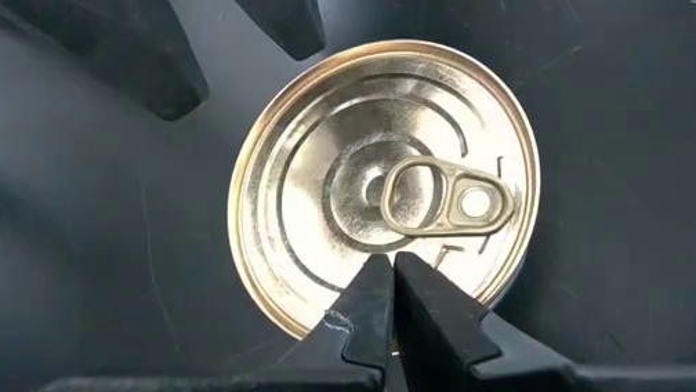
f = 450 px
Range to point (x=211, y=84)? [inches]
around 7.2 inches
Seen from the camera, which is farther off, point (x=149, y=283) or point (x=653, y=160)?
point (x=149, y=283)
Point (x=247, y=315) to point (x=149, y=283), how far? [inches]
around 1.8 inches
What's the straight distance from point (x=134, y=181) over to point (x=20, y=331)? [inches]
around 3.0 inches
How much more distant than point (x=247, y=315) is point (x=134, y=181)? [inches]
around 1.5 inches
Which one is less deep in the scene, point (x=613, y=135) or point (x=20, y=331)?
point (x=613, y=135)
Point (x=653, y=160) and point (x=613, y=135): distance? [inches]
around 0.5 inches
